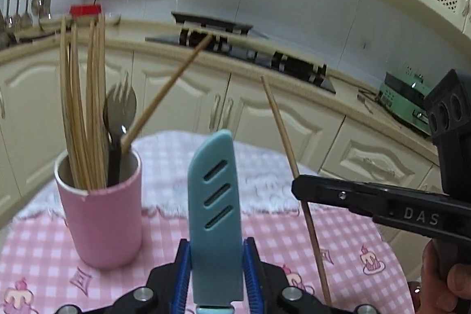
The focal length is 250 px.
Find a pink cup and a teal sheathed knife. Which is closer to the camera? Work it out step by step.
Pink cup: at (103, 220), depth ≈ 19.4 cm
Teal sheathed knife: at (214, 202), depth ≈ 11.0 cm
Compare the depths: 11.0 < 19.4
Answer: teal sheathed knife
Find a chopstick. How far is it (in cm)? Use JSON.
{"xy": [139, 124], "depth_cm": 22.5}
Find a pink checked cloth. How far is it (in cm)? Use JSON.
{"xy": [37, 240], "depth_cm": 23.7}
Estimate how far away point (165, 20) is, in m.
1.26
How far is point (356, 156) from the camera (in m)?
0.77
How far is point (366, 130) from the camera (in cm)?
71.1
